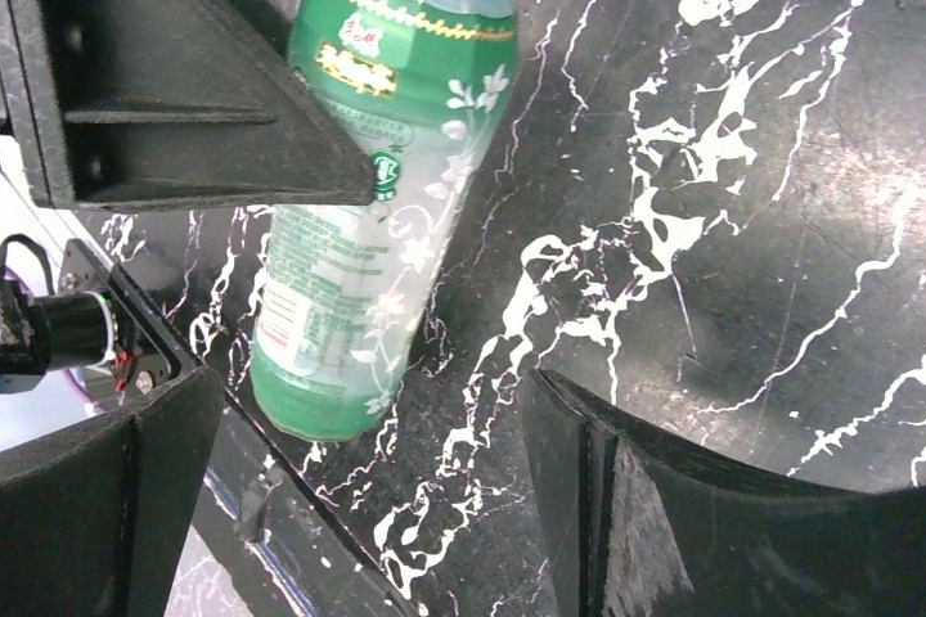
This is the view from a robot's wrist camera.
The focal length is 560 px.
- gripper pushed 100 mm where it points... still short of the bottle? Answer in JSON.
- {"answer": false}
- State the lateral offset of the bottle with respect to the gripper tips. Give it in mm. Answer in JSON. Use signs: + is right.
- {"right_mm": 10}
